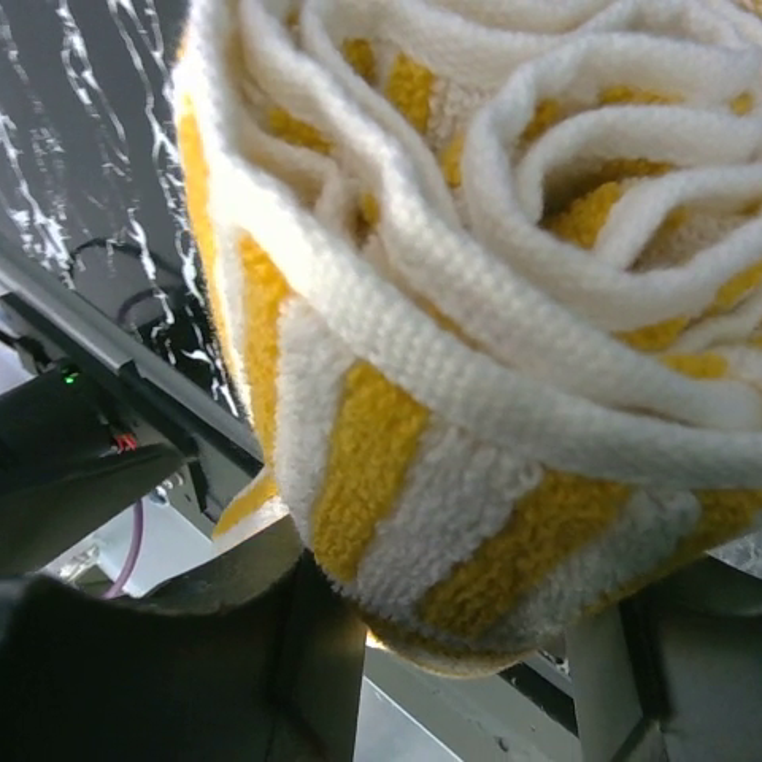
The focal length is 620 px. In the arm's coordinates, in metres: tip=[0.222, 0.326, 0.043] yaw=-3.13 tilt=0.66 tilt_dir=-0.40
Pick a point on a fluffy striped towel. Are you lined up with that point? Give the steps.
Fluffy striped towel: pixel (578, 297)
Spot straight below the gripper: (542, 395)
Offset right in the picture ≈ 0.042 m
Offset up in the picture ≈ 0.074 m
Picture right, in the arm's axes = (cos(yaw), sin(yaw)) = (cos(-3.13), sin(-3.13)) = (-1.000, -0.012)
Picture up, in the arm's axes = (-sin(yaw), cos(yaw)) = (0.012, -1.000)
Move = offset right · picture right + offset up · picture up = 0.042 · (-1.000, -0.012) + 0.074 · (0.012, -1.000) = (-0.041, -0.075) m
New position = tip + move = (0.222, 0.326) + (-0.041, -0.075) = (0.181, 0.251) m
Length of the move = √((-0.041)² + (-0.075)²) = 0.085 m
Lined up (within 0.02 m)? 0.085 ≥ 0.02, so no
